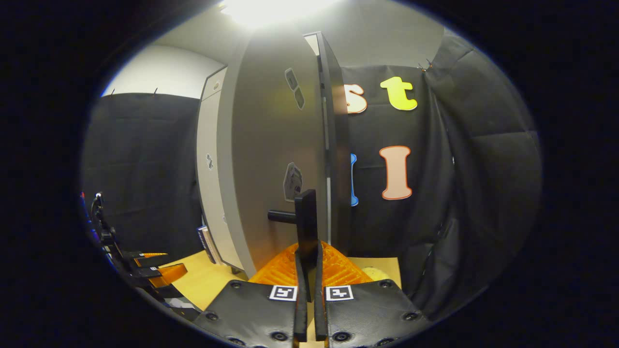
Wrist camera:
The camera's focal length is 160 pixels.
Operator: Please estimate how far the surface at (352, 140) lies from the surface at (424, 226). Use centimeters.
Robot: approx. 71.0 cm
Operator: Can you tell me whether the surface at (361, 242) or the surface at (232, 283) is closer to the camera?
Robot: the surface at (232, 283)
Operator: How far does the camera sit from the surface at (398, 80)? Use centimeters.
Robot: approx. 68.6 cm
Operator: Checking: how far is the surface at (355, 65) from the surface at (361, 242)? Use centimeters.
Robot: approx. 133.0 cm
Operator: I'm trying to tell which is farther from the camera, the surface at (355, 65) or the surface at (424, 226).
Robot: the surface at (355, 65)
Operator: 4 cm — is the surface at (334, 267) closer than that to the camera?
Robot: no
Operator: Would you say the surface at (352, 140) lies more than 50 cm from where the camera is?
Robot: yes
